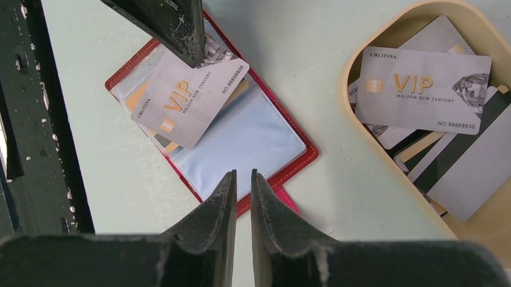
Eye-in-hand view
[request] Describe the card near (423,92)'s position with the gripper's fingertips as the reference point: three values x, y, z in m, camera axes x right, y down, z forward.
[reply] (0.125, -0.053, 0.061)
